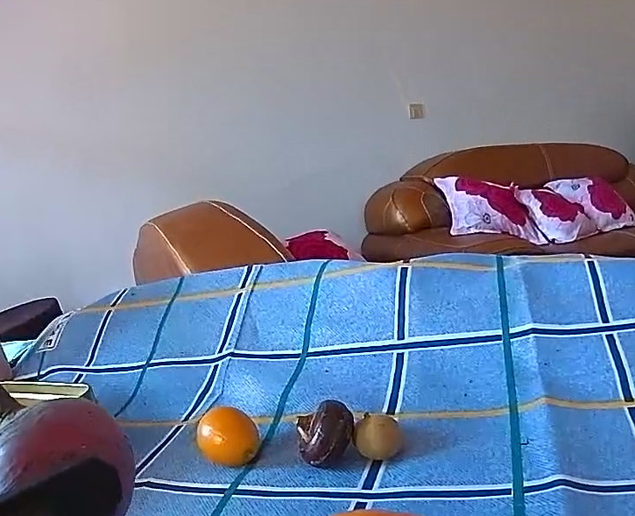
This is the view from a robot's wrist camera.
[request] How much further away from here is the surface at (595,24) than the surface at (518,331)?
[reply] About 3.01 m
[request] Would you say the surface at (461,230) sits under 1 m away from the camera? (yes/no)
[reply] No
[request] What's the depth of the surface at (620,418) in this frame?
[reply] About 0.27 m
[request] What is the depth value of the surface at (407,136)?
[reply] About 2.99 m
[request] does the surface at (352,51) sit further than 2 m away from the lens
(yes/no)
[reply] Yes
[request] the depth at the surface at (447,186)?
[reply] About 2.63 m
